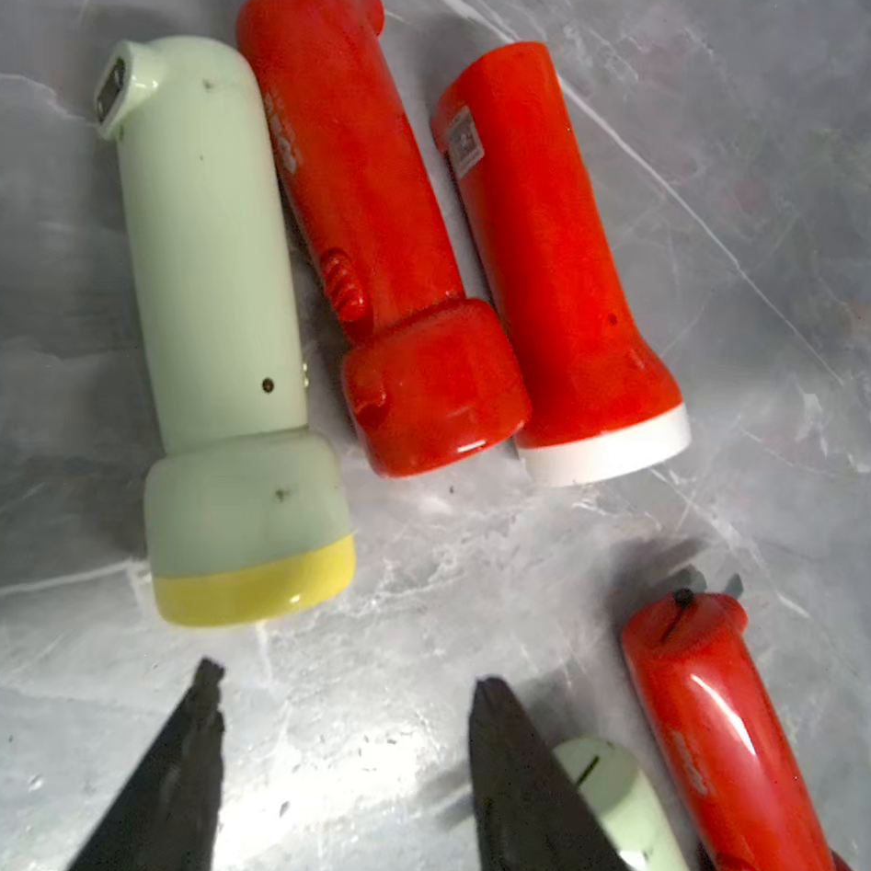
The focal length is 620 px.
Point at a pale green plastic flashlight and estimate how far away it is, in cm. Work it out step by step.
Pixel: (243, 497)
Endpoints: (174, 37), (261, 618)
Span in the image = √((261 − 174)² + (618 − 37)²) = 587 px
Physical span ≈ 11.6 cm
Depth = focal length × physical span / span in the image = 620 × 11.6 / 587 = 12.3 cm
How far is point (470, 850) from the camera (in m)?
0.180
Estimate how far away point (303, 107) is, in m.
0.147
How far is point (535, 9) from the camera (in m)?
0.224
